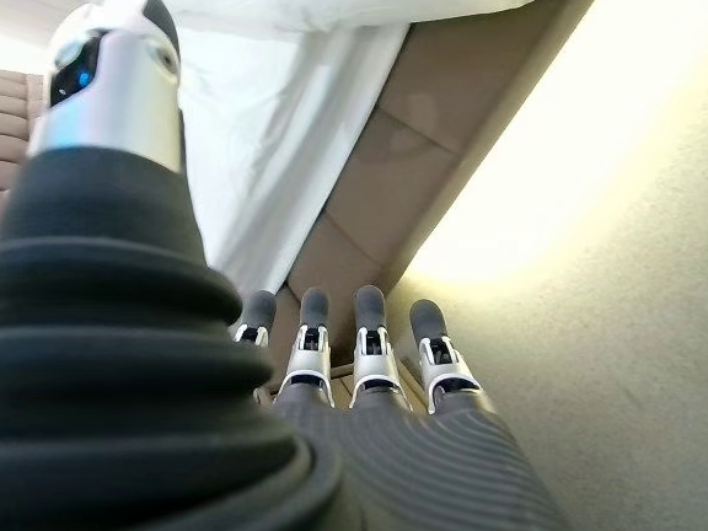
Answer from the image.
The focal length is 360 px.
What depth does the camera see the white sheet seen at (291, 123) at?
Roughly 577 mm from the viewpoint.
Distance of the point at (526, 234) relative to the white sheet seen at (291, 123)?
Just about 424 mm.
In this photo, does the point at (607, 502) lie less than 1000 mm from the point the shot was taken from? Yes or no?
Yes
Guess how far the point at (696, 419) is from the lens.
Around 507 mm.
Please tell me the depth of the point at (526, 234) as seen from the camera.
643 mm.
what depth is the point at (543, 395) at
Its depth is about 619 mm.
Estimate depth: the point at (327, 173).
It's roughly 659 mm from the lens.
